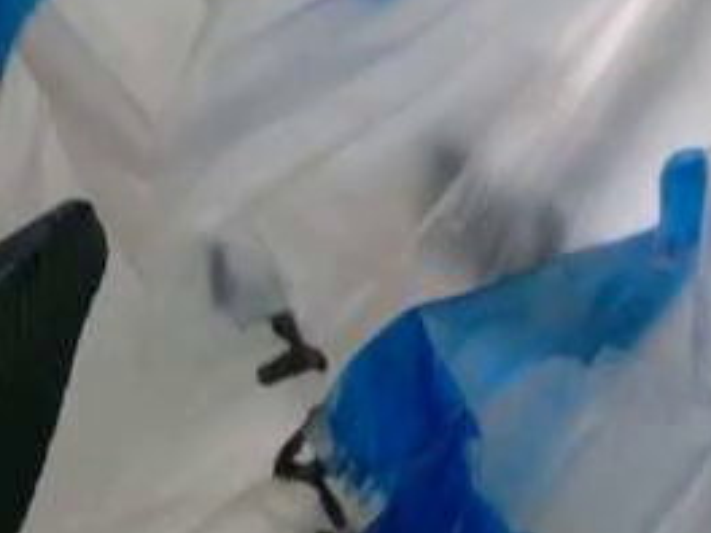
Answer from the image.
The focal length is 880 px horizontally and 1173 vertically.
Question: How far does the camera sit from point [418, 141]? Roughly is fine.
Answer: It's 15 inches away.

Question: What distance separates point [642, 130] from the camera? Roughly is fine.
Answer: Point [642, 130] sits about 12 inches away.

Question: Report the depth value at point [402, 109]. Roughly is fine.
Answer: The camera is 16 inches from point [402, 109].

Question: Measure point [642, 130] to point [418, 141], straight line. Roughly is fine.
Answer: Just about 4 inches.

